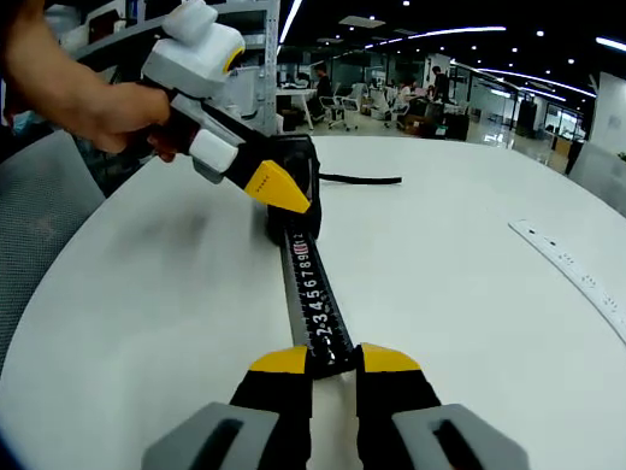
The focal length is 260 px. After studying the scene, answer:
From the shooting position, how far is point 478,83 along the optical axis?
4.44 meters

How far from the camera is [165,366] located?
12.2cm

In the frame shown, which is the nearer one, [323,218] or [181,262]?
[181,262]

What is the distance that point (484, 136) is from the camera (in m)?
4.07

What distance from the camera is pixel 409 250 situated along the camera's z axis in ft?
0.71

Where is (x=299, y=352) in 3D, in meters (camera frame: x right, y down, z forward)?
(-0.007, 0.049, 0.098)

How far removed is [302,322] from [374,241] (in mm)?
116

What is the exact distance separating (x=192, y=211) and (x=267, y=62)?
0.84 m

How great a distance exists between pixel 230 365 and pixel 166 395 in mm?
46

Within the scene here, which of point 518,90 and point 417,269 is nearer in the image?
point 417,269

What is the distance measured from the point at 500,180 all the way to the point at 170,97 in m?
0.52

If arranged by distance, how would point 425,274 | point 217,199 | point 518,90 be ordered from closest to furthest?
point 425,274, point 217,199, point 518,90

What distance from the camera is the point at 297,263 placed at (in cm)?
18.5

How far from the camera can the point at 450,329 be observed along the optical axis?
5.64 inches

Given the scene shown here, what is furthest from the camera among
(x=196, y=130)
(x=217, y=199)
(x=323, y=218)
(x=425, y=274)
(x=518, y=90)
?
(x=518, y=90)

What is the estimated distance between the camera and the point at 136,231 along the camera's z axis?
24.2 centimetres

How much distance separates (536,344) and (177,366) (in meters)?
0.24

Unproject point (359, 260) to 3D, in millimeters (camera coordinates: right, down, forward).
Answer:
(38, 21, 206)

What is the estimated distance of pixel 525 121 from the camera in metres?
3.96

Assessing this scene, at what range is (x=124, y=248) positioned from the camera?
0.22m

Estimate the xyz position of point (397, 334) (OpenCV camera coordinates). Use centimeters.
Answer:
(5.2, 6.3, 14.6)

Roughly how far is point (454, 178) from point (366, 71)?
241.50 inches

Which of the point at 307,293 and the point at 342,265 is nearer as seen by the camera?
the point at 307,293
